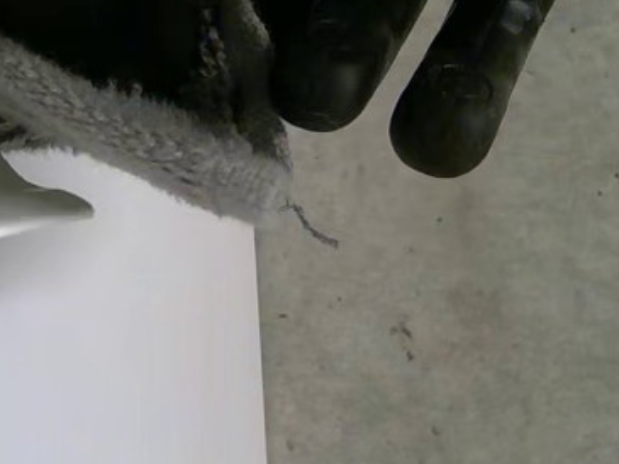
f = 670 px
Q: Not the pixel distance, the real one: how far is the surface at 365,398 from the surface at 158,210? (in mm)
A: 219 mm
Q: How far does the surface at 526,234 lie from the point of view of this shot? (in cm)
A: 48.5 cm
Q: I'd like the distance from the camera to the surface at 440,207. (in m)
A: 0.495 m
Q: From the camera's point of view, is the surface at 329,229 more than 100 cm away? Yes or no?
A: no
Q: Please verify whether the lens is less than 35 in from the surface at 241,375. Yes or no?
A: yes
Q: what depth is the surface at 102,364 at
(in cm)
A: 33.0 cm
